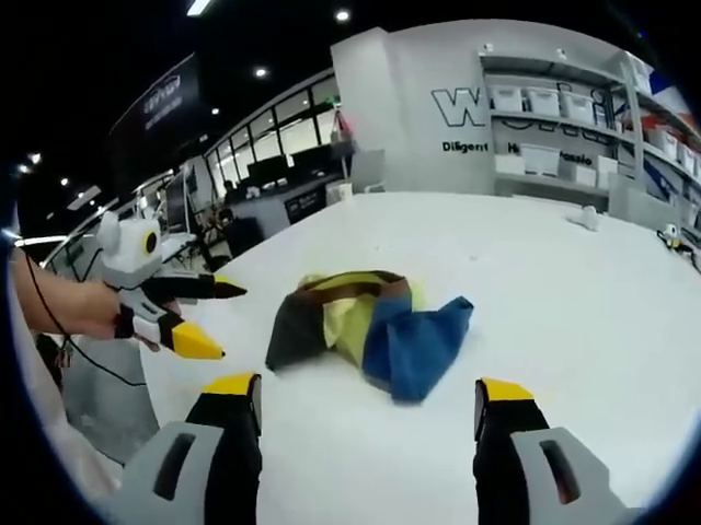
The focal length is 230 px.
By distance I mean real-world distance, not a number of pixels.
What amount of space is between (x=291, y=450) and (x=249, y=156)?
18.722 ft

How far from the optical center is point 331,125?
3.162 meters

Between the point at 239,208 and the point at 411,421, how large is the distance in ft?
9.724

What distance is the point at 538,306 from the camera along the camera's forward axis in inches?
11.50

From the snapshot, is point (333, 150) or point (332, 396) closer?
point (332, 396)

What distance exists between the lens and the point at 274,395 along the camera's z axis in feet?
0.834

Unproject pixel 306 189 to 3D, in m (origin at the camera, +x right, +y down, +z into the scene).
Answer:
(-0.617, -0.910, 2.324)

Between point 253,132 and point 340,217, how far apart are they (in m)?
4.806

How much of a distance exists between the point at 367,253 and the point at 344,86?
270.8cm

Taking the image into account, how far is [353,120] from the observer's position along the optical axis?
2.317 m

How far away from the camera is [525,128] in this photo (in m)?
1.591

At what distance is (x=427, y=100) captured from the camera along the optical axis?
6.494 feet

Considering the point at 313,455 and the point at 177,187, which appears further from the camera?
the point at 177,187

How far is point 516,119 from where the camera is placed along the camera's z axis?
5.228 ft

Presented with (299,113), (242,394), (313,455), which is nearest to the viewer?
(242,394)

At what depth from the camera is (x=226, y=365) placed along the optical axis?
0.306 metres

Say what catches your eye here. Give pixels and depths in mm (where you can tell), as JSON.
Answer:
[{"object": "garment", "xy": [367, 328], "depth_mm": 275}, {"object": "cable", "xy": [91, 361]}]

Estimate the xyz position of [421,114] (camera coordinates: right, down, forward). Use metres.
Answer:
(0.648, -1.810, 2.108)
